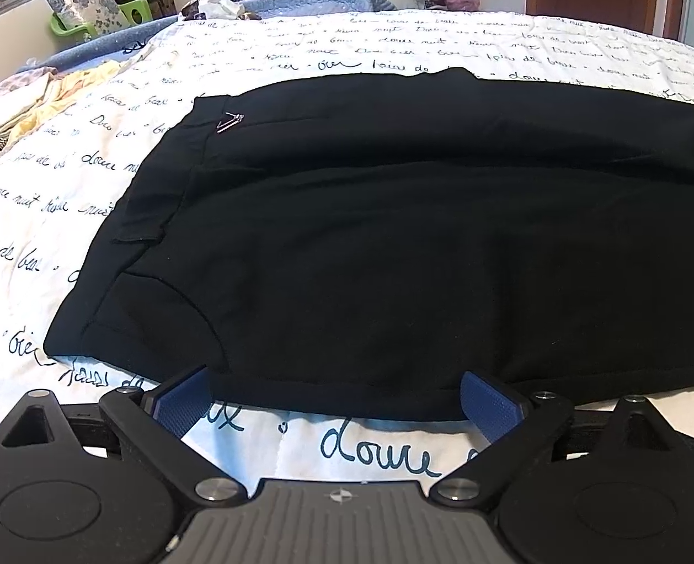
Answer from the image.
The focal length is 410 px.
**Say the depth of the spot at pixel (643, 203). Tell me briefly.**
Looks like 226 millimeters.

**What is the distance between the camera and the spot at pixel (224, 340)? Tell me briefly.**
Maybe 190 millimeters.

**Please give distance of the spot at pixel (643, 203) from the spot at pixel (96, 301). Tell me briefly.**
approx 360 millimeters

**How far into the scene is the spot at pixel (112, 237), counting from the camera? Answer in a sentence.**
It's roughly 257 millimeters from the lens.

